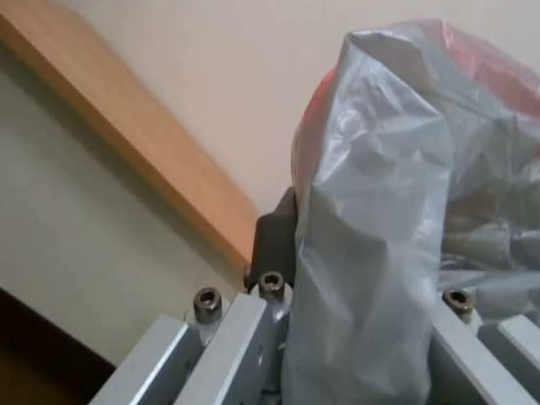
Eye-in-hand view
### how far away is the spot at [33, 29] from the spot at [270, 161]
(A) 4.3 inches (B) 17.1 inches (C) 2.2 inches (D) 8.6 inches
B

### How far is the spot at [241, 344] from where the picture was taken?
(A) 6.0 inches (B) 1.7 inches (C) 3.2 inches
C

### How far does the camera sit from the spot at [10, 117]?
(A) 7.1 inches (B) 11.1 inches (C) 4.6 inches (D) 17.2 inches
B

### The spot at [181, 170] is how far from the camera?
(A) 6.5 inches (B) 14.3 inches
B

### Work out whether the spot at [270, 161] or the spot at [119, 193] is the more distant one.
(A) the spot at [119, 193] (B) the spot at [270, 161]
B

